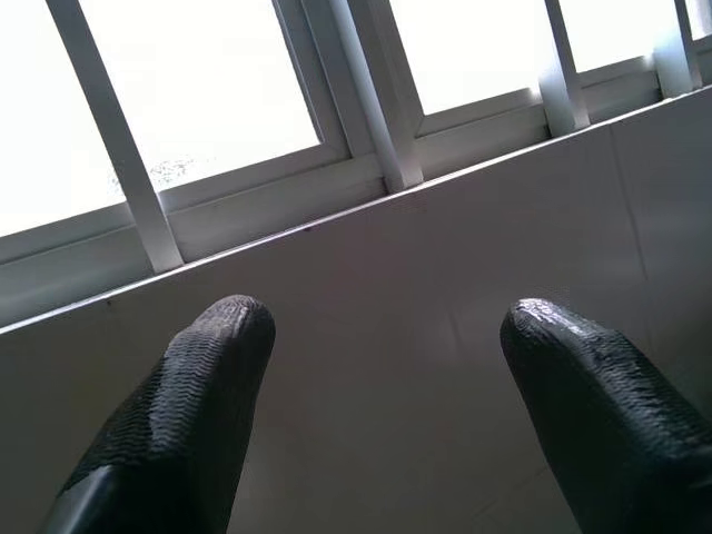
<question>From where the camera is, is pixel x=518, y=256 the more distant one compared to pixel x=554, y=25?
1) Yes
2) No</question>
<answer>2)</answer>
<question>Is pixel x=350, y=191 more than 20 centimetres from where the picture was taken?
1) No
2) Yes</question>
<answer>2)</answer>
<question>What depth would a depth sensor at the camera report for pixel x=493, y=246?
1) 21.8 centimetres
2) 10.1 centimetres
3) 32.0 centimetres
4) 14.8 centimetres</question>
<answer>3)</answer>
<question>the camera and pixel x=534, y=57 more than 97 centimetres apart?
1) Yes
2) No</question>
<answer>2)</answer>
